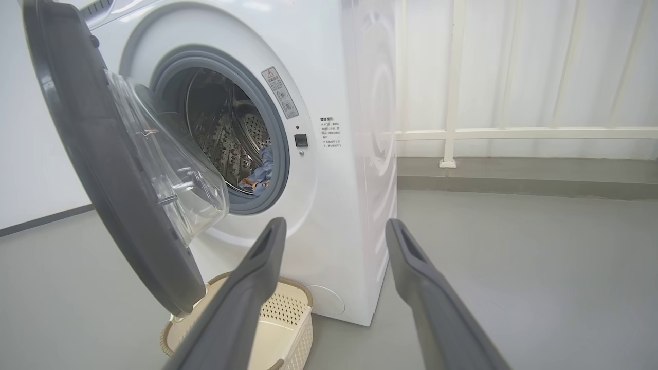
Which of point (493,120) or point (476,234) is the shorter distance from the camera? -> point (476,234)
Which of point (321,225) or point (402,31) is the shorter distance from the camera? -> point (321,225)
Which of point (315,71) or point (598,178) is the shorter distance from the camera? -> point (315,71)
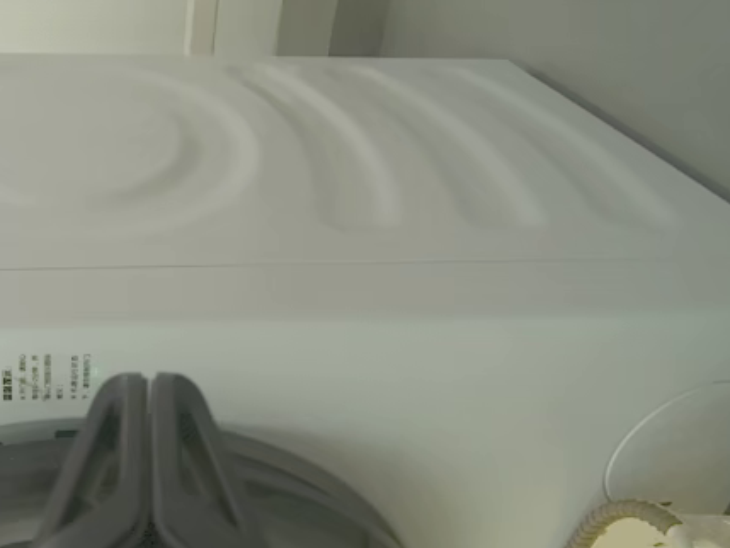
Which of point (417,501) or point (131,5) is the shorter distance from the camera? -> point (417,501)
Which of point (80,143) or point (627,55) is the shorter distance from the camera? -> point (80,143)
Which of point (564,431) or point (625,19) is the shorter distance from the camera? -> point (564,431)
